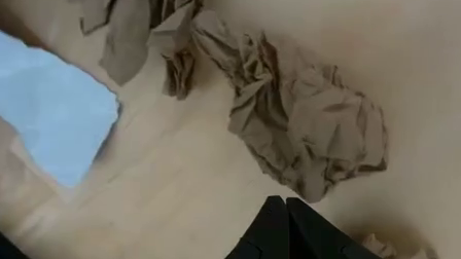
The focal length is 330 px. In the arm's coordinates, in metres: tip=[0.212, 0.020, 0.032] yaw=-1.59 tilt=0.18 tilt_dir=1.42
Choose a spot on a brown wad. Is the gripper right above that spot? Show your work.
Brown wad: pixel (302, 130)
Spot straight below the gripper: (297, 168)
Gap right in the image ≈ 0.003 m
Gap up in the image ≈ 0.027 m
Image right, in the arm's axes = (cos(yaw), sin(yaw)) = (cos(-1.59), sin(-1.59)) = (-0.019, -1.000)
Image up, in the arm's axes = (-sin(yaw), cos(yaw)) = (1.000, -0.019)
Move = gap right × image right + gap up × image up = 0.003 × (-0.019, -1.000) + 0.027 × (1.000, -0.019) = (0.027, -0.004) m
Target = tip + move = (0.212, 0.020) + (0.027, -0.004) = (0.239, 0.016) m
Length of the move = √(0.027² + (-0.004)²) = 0.027 m
Lined up (within 0.02 m)? 0.027 ≥ 0.02, so no
